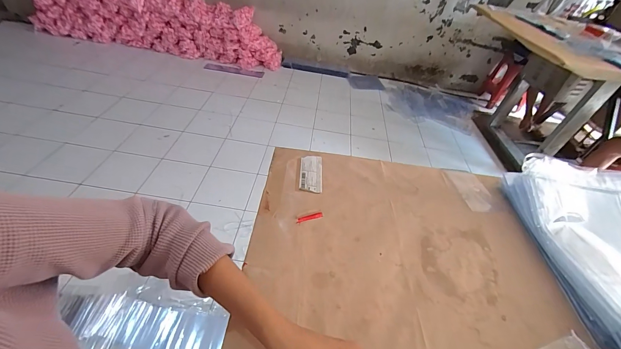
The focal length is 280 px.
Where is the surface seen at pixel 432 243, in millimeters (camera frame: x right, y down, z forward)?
(183, 104, 417)

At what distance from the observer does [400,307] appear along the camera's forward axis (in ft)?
1.129

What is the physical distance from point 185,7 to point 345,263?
8.771 ft

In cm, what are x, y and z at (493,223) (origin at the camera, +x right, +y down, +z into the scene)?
(30.6, 8.2, 46.5)

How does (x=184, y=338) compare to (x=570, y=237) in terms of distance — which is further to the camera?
(x=184, y=338)

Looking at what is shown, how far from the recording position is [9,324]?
0.183 meters

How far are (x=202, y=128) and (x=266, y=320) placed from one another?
186.9cm

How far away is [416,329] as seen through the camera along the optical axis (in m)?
0.329

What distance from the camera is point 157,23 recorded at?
236.1 cm

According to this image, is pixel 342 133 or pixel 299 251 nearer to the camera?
pixel 299 251

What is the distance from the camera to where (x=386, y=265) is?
0.383 metres

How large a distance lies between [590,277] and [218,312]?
115.7 centimetres

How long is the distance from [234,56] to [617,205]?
108.61 inches

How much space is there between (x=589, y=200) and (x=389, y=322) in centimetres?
42.7

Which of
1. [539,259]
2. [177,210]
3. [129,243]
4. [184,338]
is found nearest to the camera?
[129,243]

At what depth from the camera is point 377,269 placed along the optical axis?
376mm

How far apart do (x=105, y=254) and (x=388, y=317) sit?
12.32 inches

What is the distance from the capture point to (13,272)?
0.664 feet

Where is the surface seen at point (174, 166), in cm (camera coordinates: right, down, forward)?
(-83.6, -4.8, 170.2)

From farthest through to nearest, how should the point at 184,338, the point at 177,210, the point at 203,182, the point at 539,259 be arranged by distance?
the point at 203,182
the point at 184,338
the point at 539,259
the point at 177,210

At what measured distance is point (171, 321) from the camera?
1090mm

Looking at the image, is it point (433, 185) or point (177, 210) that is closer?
point (177, 210)

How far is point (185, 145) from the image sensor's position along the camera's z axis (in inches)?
71.85
